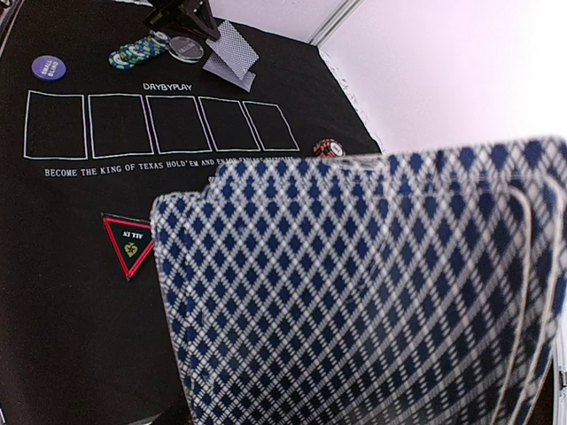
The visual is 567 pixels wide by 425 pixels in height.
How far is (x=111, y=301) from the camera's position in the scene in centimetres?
22.3

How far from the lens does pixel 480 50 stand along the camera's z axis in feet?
1.506

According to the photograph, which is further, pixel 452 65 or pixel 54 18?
pixel 452 65

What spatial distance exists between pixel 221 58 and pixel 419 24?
45.7 centimetres

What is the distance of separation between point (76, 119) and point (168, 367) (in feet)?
0.896

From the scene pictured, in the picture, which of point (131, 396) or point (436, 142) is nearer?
point (131, 396)

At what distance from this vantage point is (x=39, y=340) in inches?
6.50

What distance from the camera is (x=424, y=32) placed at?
1.776 feet

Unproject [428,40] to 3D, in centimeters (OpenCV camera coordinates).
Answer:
(31.4, -37.5, 54.0)

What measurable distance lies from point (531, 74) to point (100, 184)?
2.274ft

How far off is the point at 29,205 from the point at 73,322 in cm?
11.0

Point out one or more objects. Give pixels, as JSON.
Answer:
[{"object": "deck", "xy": [372, 292]}]

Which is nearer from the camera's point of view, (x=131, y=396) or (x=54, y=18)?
(x=131, y=396)

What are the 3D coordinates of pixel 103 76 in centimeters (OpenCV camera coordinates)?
(-23.4, -17.3, 31.3)

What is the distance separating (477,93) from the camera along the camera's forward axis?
1.584 feet

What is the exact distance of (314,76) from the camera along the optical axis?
628 mm

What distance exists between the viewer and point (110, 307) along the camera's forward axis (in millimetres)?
220

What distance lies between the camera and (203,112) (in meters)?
0.386
